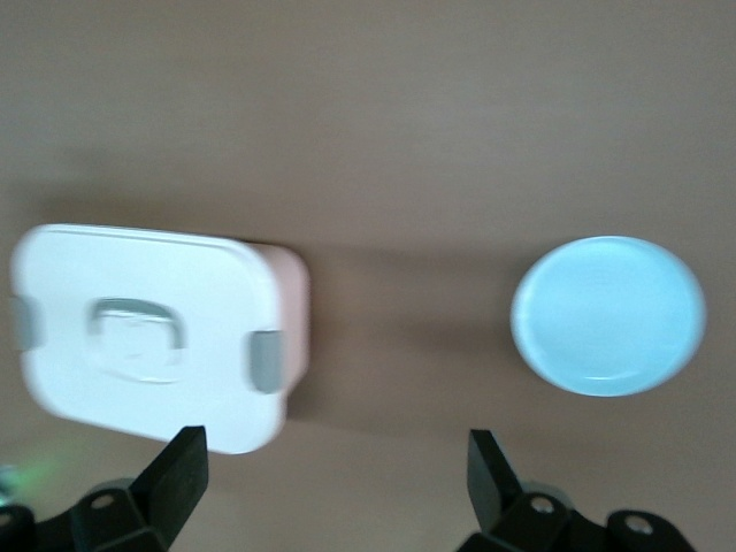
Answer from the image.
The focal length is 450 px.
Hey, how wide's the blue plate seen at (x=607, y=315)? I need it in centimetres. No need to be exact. ~21 cm
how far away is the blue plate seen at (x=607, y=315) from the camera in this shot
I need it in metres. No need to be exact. ~0.50 m
